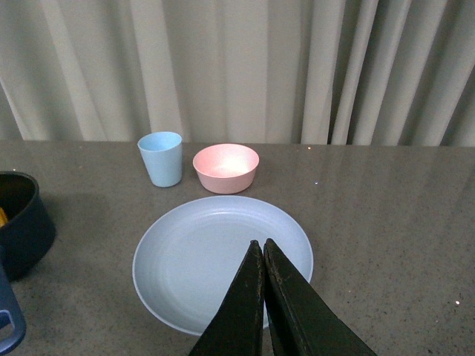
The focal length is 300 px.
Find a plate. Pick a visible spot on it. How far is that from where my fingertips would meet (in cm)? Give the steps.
Where the fingertips would meet: pixel (260, 247), depth ≈ 10.0 cm
Plate: pixel (188, 256), depth ≈ 39.9 cm
Forward = object depth − fingertip depth = 39.9 − 10.0 = 29.9 cm
Right of the fingertips ≈ -7.4 cm
Down from the fingertips ≈ 7.9 cm
Total distance = √(forward² + right² + down²) = √(29.9² + (-7.4)² + 7.9²) = 31.8 cm
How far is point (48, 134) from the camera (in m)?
0.732
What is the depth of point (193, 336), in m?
0.314
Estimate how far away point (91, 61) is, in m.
0.604
